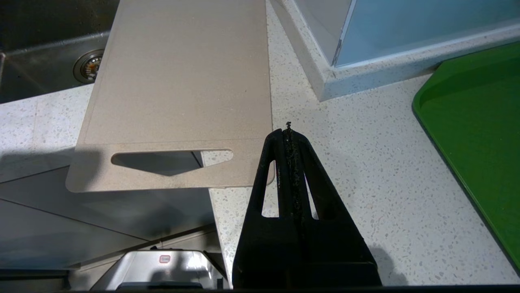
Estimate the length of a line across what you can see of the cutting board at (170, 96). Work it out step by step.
Real span ≈ 26.2 cm
Endpoints: (91, 96), (269, 96)
Apparent span = 269 − 91 = 178 px
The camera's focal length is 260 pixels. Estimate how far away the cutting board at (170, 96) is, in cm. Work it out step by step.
Distance = focal length × real span / apparent span = 260 × 26.2 / 178 = 38.3 cm
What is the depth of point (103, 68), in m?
0.401
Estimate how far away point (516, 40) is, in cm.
37.9
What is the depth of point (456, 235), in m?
0.294
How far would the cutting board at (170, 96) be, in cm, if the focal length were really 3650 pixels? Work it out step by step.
Distance = focal length × real span / apparent span = 3650 × 26.2 / 178 = 537.2 cm
